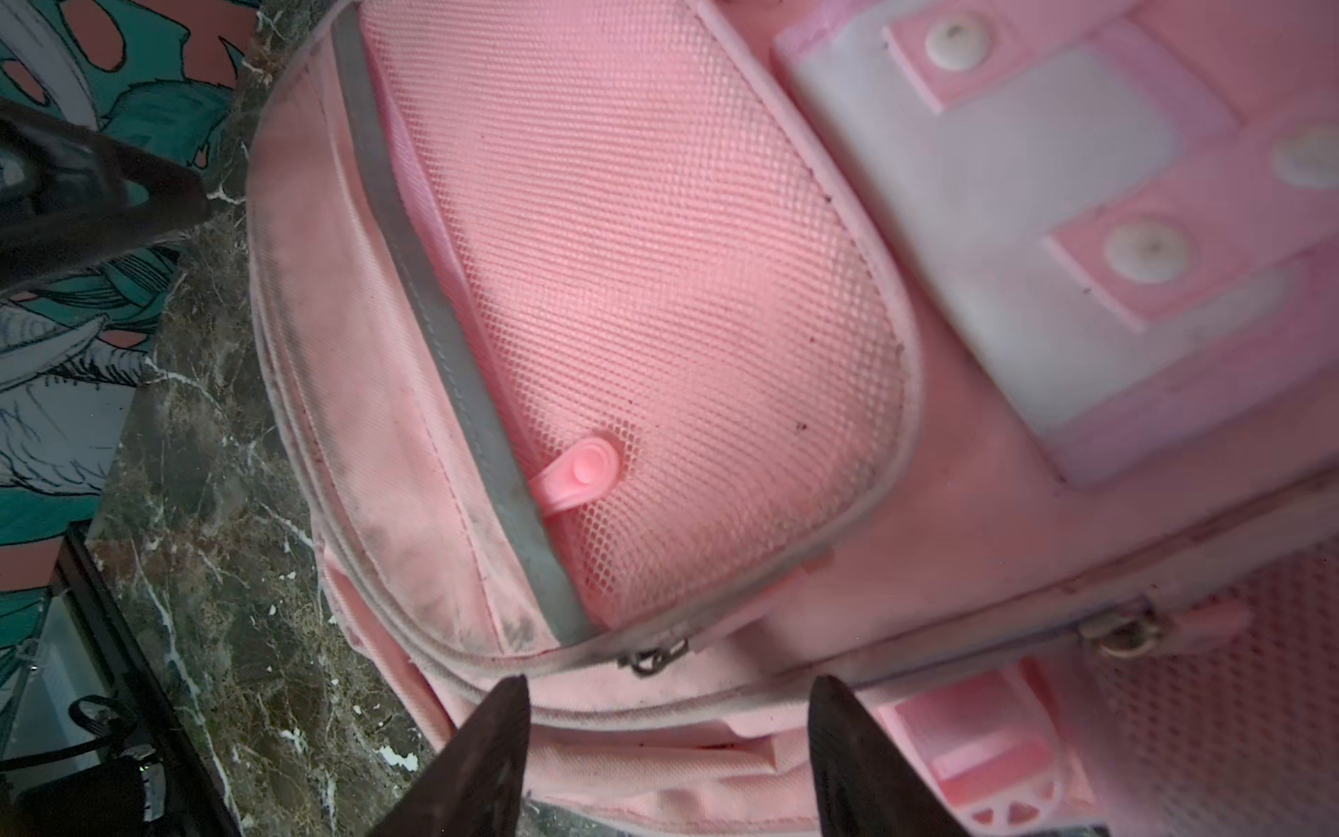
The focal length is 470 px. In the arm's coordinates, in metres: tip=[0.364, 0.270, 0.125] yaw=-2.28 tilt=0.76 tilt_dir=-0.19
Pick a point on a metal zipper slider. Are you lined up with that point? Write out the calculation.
Metal zipper slider: at (657, 660)
Going straight down, the gripper lands at: (704, 667)
Error right in the image ≈ -0.008 m
Error up in the image ≈ 0.002 m
Image right, in the arm's axes = (cos(yaw), sin(yaw)) = (cos(-2.28), sin(-2.28)) = (-0.651, -0.759)
Image up, in the arm's axes = (-sin(yaw), cos(yaw)) = (0.759, -0.651)
Move = error right · image right + error up · image up = -0.008 · (-0.651, -0.759) + 0.002 · (0.759, -0.651) = (0.007, 0.005) m
Target = tip + move = (0.364, 0.270) + (0.007, 0.005) = (0.371, 0.275) m
Distance to move = √(0.007² + 0.005²) = 0.009 m
Lined up (within 0.02 m)? 0.009 < 0.02, so yes
